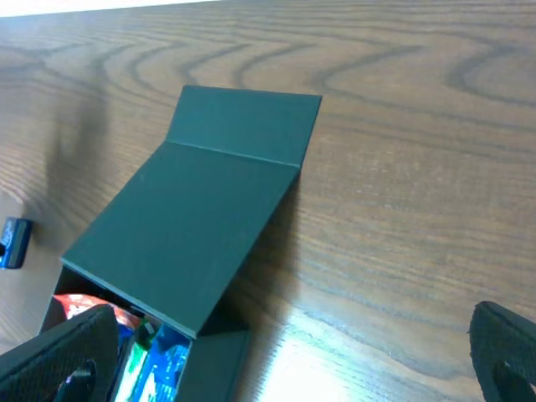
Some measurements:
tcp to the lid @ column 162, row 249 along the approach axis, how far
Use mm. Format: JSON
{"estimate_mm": 223}
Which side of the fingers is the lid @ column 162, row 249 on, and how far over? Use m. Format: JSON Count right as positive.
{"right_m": -0.123}
